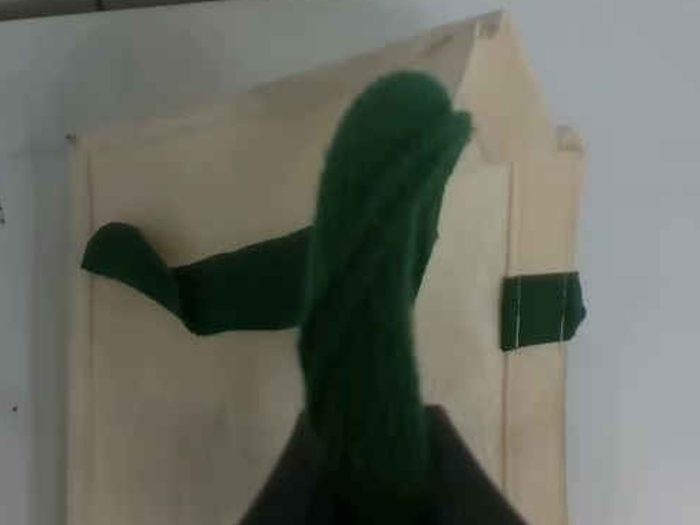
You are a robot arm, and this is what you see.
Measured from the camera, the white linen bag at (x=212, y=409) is 43.5 cm away.
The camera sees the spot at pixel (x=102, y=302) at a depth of 45.1 cm.
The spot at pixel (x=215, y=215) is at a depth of 45.5 cm.
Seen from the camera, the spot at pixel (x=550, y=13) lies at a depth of 52.8 cm.
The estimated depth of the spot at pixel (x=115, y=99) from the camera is 48.5 cm.
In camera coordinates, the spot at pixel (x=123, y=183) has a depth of 46.4 cm.
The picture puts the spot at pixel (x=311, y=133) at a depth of 45.9 cm.
